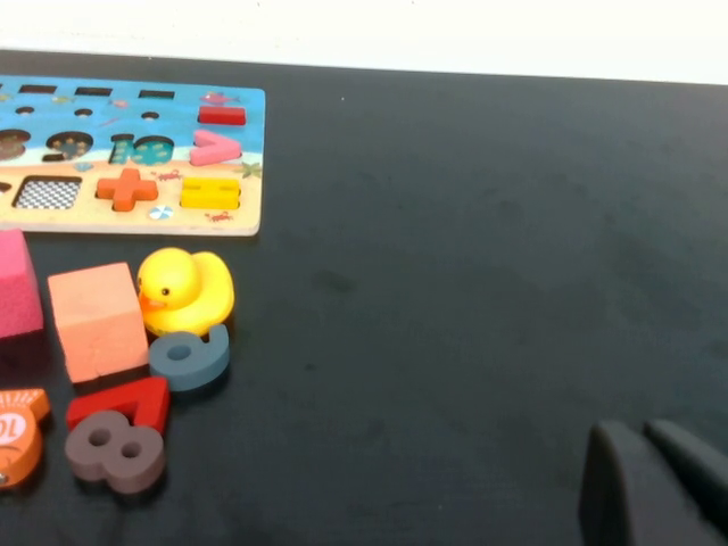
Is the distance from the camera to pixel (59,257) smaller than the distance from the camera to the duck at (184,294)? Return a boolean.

false

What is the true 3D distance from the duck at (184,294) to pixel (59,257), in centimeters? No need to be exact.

about 9 centimeters

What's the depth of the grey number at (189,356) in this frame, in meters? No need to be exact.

about 0.27 meters

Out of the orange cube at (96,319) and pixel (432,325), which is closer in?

the orange cube at (96,319)

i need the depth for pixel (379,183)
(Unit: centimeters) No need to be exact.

about 40 centimeters

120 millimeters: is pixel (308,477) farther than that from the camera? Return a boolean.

true

